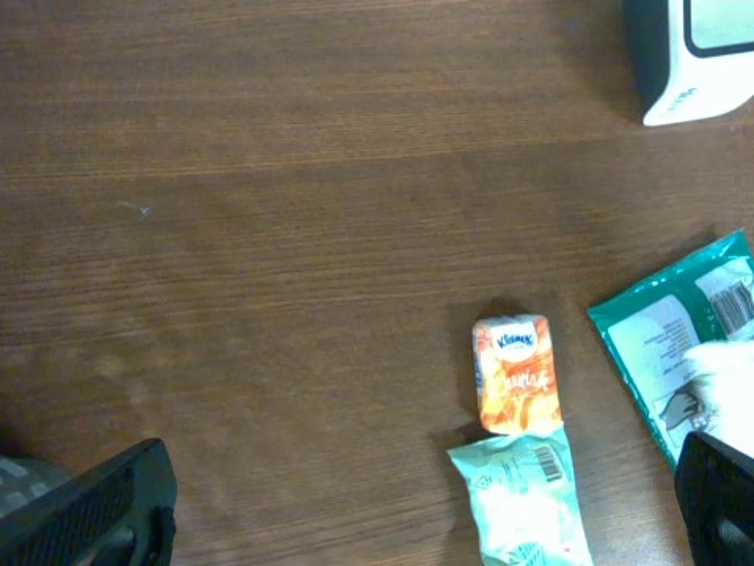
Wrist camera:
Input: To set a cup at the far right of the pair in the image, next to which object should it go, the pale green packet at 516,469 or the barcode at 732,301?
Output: the barcode
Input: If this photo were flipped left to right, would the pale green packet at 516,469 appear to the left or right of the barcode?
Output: right
